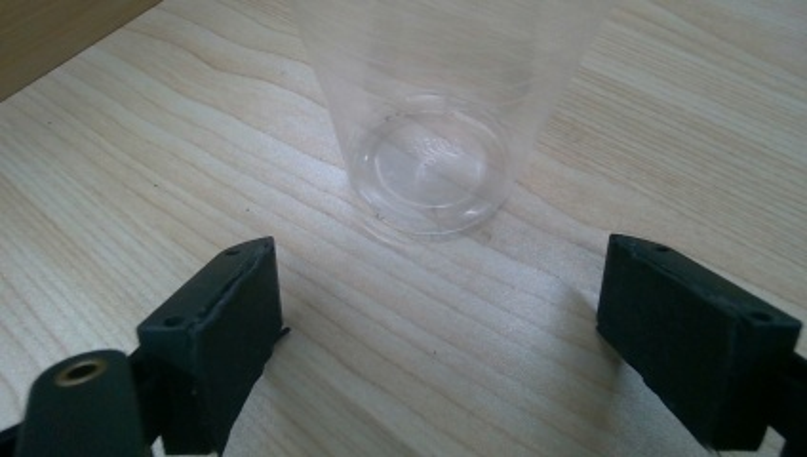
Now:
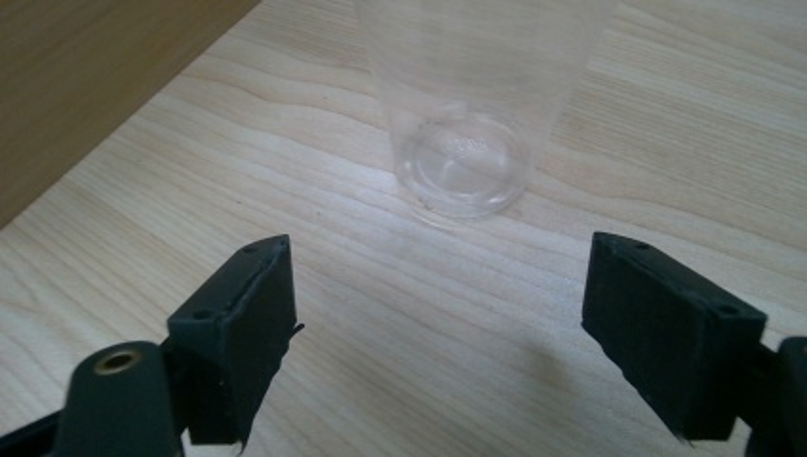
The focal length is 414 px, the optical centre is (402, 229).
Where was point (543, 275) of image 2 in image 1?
[506, 318]
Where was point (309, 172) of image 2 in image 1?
[246, 158]
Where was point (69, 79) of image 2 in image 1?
out of view
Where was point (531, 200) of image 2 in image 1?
[506, 222]
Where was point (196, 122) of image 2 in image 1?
[129, 85]
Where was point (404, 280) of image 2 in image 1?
[334, 306]
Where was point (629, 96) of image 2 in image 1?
[640, 108]
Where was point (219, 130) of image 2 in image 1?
[153, 97]
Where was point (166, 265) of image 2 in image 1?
[51, 254]
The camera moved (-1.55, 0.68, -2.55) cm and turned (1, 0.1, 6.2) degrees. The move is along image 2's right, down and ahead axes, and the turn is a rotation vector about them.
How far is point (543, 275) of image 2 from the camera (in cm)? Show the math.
Same point in image 1: (506, 318)
Lens distortion: small
Without the rotation = (506, 318) rotated by (-1, -0.1, -6.2) degrees = (515, 314)
Shift in y = 314 - 275 = 39 px
Pixels from centre = 314 - 229 = 85 px
Depth = (focal length * move down - pixels from centre * move ahead) / shift = (414 * 0.68 - 85 * (-2.55)) / 39 = (281.52 - (-216.75)) / 39 = 498.27 / 39 = 12.8 cm
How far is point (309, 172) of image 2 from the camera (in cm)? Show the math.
Same point in image 1: (246, 158)
Lens distortion: small
Without the rotation = (246, 158) rotated by (-1, -0.1, -6.2) degrees = (239, 183)
Shift in x = 239 - 309 = -70 px
Pixels from centre = 239 - 402 = -163 px
Depth = (focal length * move right - pixels from centre * move ahead) / shift = (414 * (-1.55) - (-163) * (-2.55)) / (-70) = (-641.7 - 415.65) / (-70) = -1057.35 / (-70) = 15.1 cm
